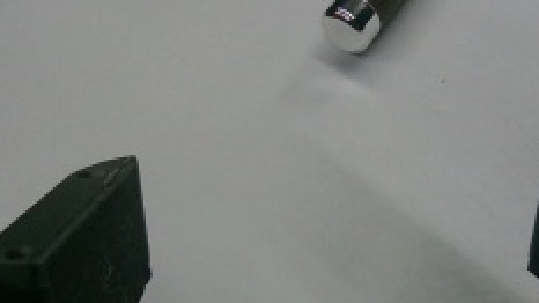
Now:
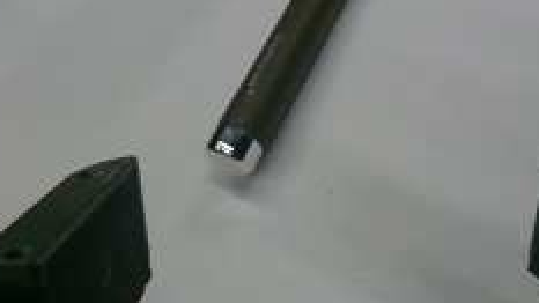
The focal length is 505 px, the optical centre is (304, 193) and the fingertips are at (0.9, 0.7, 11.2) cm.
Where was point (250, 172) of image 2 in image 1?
[363, 48]
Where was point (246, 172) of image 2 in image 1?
[358, 48]
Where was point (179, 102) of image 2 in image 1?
out of view
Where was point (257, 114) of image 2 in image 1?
out of view
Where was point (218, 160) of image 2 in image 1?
[333, 29]
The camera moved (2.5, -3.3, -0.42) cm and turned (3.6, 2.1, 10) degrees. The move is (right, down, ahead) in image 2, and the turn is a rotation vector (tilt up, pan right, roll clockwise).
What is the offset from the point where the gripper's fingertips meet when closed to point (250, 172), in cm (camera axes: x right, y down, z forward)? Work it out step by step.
Same point in image 1: (363, 48)
Lens distortion: small
With the camera's turn undone = (363, 48) rotated by (-3.6, -2.1, -10) degrees = (321, 76)
Shift in y = 76 - 172 = -96 px
Pixels from centre = 76 - 193 = -117 px
Depth = (focal length · move down - pixels from centre · move ahead) / shift = (505 · (-3.3) - (-117) · (-0.42)) / (-96) = (-1666.5 - 49.14) / (-96) = -1715.64 / (-96) = 17.9 cm
Right of the camera = (x - centre x) · depth / focal length = (250 - 304) · 17.9 / 505 = -1.9 cm
Down from the camera = (y - centre y) · depth / focal length = (172 - 193) · 17.9 / 505 = -0.7 cm
From the fingertips = (right, down, depth) - fingertips = (-1.9, -0.7, 17.9) - (0.9, 0.7, 11.2) = (-2.8, -1.4, 6.7) cm
Would closing now pinch that exact spot? no
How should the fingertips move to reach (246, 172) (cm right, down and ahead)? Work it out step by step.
Same point in image 1: (358, 48)
Lens distortion: small
With the camera's turn undone = (358, 48) rotated by (-3.6, -2.1, -10) degrees = (316, 77)
Shift in y = 77 - 172 = -95 px
Pixels from centre = 77 - 193 = -116 px
Depth = (focal length · move down - pixels from centre · move ahead) / shift = (505 · (-3.3) - (-116) · (-0.42)) / (-95) = (-1666.5 - 48.72) / (-95) = -1715.22 / (-95) = 18.1 cm
Right of the camera = (x - centre x) · depth / focal length = (246 - 304) · 18.1 / 505 = -2.1 cm
Down from the camera = (y - centre y) · depth / focal length = (172 - 193) · 18.1 / 505 = -0.8 cm
From the fingertips = (right, down, depth) - fingertips = (-2.1, -0.8, 18.1) - (0.9, 0.7, 11.2) = (-3.0, -1.5, 6.9) cm
Would closing now pinch that exact spot? no
